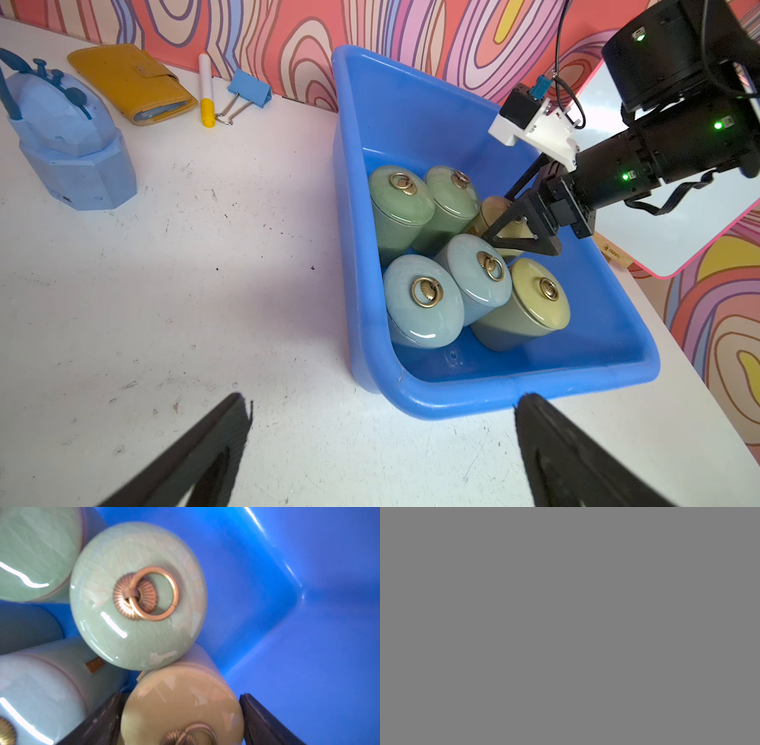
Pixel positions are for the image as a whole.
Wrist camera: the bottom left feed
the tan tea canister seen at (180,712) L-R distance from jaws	2 millimetres left
